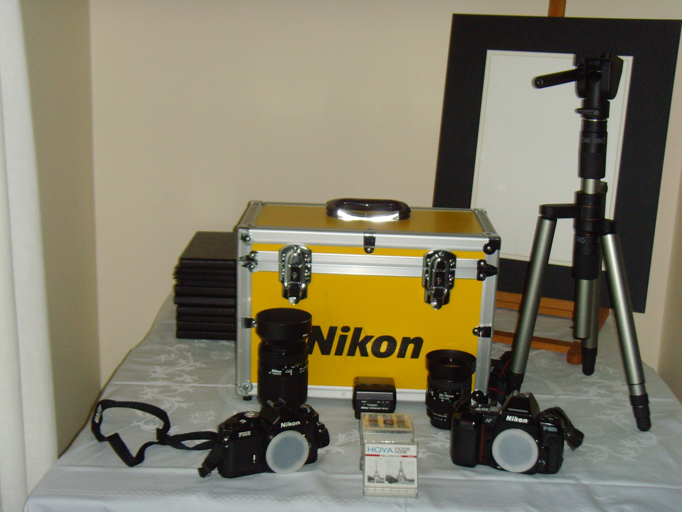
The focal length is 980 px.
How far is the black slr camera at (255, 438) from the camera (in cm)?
130.8
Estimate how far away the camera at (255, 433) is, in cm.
130.8
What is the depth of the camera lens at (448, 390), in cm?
146.5
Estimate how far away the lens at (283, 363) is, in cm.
145.2
